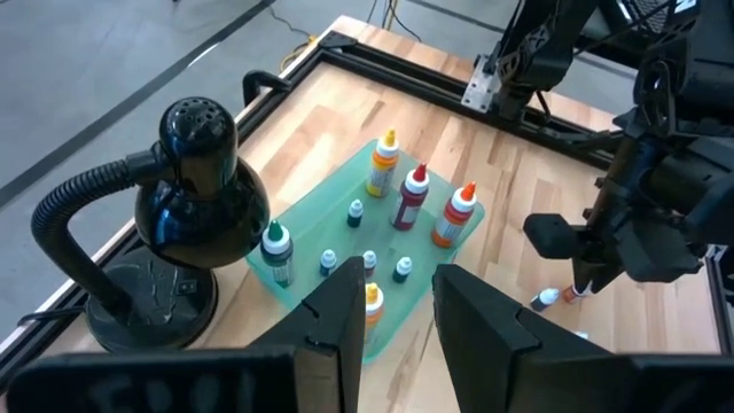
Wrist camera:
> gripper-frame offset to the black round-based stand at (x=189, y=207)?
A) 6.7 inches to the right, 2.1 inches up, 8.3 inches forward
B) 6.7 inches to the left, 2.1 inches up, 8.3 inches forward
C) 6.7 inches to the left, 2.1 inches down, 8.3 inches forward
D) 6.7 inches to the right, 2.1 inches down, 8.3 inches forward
C
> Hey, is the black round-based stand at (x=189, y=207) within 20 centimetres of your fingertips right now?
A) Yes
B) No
B
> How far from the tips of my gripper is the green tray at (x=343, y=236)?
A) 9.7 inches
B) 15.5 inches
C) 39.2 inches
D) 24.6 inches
B
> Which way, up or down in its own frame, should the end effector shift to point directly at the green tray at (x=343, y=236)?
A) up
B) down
B
